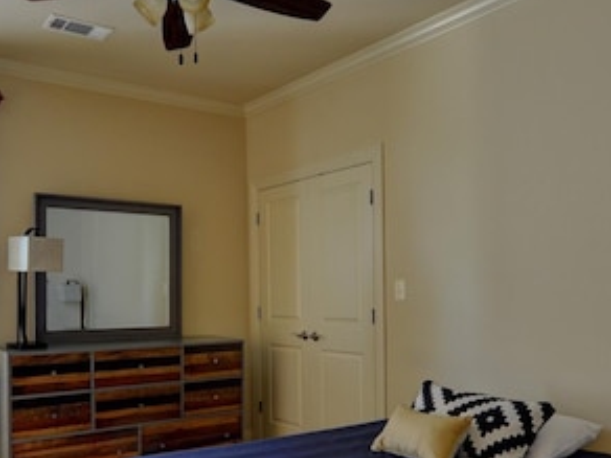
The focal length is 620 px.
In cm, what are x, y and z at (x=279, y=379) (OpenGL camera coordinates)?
(-21, -115, -464)

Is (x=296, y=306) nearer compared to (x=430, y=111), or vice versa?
(x=430, y=111)

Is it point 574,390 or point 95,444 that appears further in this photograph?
point 95,444

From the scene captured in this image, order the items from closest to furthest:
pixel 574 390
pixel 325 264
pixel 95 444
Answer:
pixel 574 390
pixel 95 444
pixel 325 264

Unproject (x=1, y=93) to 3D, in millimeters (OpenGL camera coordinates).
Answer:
(-1971, 873, -3910)

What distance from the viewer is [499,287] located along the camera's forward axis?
3325mm

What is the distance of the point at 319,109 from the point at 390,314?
5.05 ft

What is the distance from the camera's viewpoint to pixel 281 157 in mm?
4777

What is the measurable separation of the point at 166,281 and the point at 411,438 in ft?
8.16

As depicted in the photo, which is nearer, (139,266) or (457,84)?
(457,84)

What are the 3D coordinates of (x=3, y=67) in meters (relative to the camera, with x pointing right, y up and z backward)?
(-1.96, 1.03, -3.93)

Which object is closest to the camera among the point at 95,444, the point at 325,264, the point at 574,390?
the point at 574,390

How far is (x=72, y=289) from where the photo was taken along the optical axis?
4.02 metres

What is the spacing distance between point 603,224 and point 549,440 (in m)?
1.01

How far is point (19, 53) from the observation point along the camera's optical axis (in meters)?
3.85

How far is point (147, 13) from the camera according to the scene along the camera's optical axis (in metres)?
2.40

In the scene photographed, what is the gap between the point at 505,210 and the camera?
132 inches

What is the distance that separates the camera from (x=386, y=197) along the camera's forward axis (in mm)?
3938

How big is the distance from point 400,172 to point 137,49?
1784mm

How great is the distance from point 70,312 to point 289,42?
87.9 inches

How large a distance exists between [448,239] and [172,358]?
6.16 feet

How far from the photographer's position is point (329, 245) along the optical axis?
428 cm

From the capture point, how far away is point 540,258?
3188mm
